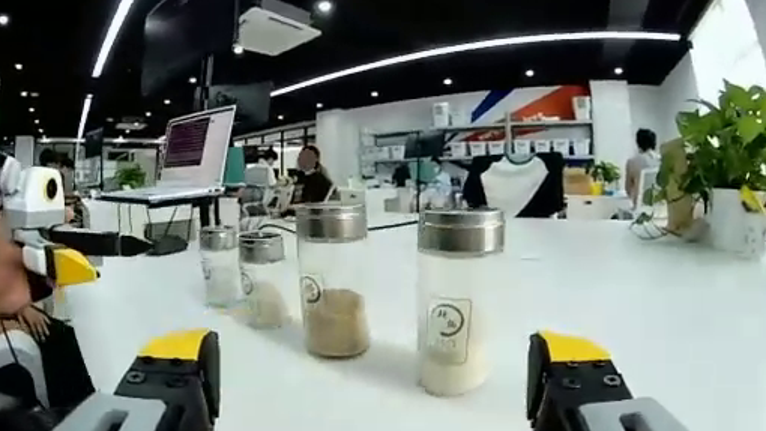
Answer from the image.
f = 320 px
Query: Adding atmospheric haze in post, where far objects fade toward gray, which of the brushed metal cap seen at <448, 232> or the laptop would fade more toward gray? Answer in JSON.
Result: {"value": "the laptop"}
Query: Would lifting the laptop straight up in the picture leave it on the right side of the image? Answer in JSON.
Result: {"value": "no"}
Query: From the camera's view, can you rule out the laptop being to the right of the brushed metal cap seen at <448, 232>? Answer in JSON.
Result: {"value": "yes"}
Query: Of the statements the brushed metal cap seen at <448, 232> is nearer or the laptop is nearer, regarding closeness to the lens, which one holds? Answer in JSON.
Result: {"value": "the brushed metal cap is nearer"}
